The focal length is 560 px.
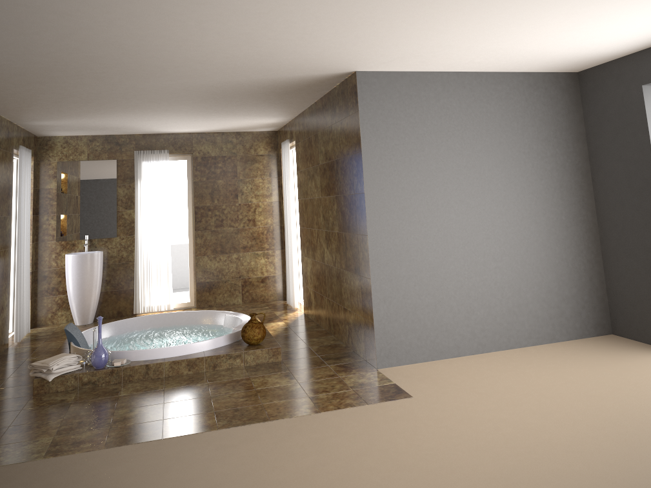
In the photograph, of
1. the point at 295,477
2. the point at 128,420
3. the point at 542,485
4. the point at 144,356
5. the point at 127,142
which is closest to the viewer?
the point at 542,485

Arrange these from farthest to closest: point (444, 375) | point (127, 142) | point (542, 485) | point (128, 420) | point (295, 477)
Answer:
point (127, 142)
point (444, 375)
point (128, 420)
point (295, 477)
point (542, 485)

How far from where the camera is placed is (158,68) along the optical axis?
4.24 metres

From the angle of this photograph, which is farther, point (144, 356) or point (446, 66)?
point (144, 356)

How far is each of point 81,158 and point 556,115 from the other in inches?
242

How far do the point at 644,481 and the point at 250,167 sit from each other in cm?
640

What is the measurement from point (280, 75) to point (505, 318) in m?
2.92

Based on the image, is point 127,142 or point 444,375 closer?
point 444,375

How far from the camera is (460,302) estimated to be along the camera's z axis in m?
5.07

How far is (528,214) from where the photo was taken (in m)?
5.22

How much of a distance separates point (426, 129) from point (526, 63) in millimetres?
1091

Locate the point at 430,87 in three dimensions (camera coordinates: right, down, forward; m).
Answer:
(0.96, -1.40, 4.91)

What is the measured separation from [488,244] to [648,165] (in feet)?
4.93

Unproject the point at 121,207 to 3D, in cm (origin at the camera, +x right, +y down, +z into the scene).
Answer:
(-285, -51, 788)

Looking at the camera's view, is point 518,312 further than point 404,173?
Yes

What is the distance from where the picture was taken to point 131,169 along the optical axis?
7.88m

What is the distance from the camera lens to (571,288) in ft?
17.6

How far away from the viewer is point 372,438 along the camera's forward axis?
11.8ft

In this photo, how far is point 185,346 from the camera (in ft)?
17.2

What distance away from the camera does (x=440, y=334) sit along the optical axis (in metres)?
5.03

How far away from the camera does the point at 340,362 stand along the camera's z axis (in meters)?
5.15

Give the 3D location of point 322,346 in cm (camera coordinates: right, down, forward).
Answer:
(-3, 95, 573)

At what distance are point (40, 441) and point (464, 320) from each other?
3.28m
